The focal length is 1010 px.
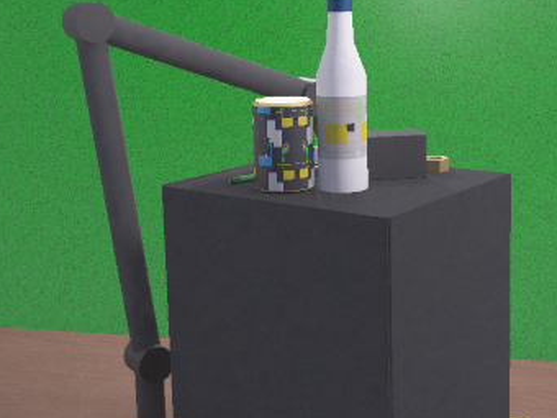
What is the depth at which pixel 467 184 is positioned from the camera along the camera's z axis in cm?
124.0

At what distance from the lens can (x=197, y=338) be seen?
1300 millimetres

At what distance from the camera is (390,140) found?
4.173 feet

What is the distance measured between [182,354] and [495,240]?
16.77 inches

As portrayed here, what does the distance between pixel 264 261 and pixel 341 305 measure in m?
0.12

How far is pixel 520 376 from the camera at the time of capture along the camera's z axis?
1833 mm

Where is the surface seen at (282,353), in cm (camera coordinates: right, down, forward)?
(0.5, 17.0, 121.3)

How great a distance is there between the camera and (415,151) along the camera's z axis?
50.33 inches

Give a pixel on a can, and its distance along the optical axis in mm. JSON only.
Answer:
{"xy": [284, 145], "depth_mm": 1198}

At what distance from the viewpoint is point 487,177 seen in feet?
4.18

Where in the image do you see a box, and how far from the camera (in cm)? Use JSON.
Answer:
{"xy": [395, 154], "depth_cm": 127.7}

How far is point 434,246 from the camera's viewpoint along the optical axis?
1.17m

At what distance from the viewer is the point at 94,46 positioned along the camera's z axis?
1.40 m

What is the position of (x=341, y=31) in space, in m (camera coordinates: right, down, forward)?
(0.074, -0.209, 1.187)
